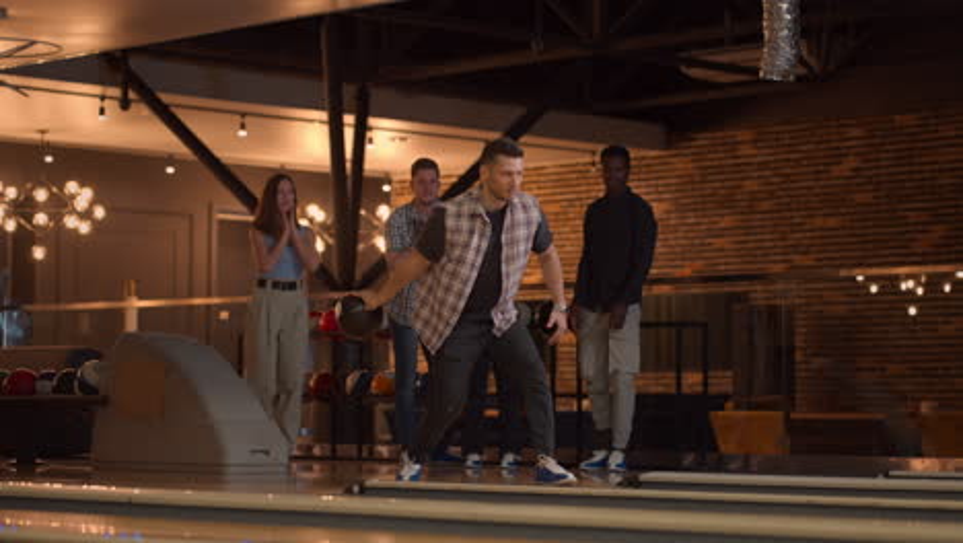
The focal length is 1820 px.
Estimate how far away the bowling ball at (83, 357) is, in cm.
1195.3
